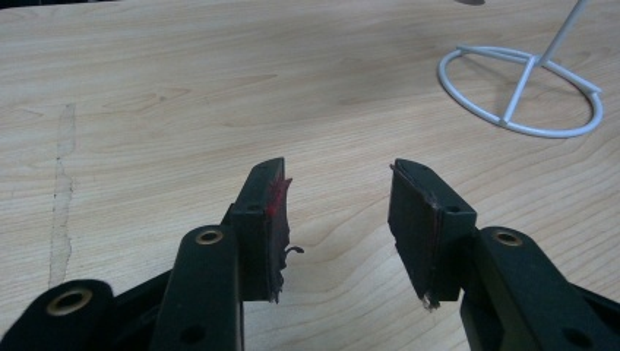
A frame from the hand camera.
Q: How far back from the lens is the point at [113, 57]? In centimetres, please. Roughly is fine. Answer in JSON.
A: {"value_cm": 27}
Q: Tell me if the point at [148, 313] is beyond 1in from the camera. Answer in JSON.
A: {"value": true}
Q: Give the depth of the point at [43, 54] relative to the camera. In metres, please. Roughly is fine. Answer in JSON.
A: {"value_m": 0.27}
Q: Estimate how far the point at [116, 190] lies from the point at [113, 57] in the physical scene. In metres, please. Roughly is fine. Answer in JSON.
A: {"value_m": 0.16}
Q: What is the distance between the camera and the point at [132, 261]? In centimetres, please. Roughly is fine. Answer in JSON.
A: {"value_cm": 15}
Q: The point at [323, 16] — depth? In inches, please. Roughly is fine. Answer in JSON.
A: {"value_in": 14}
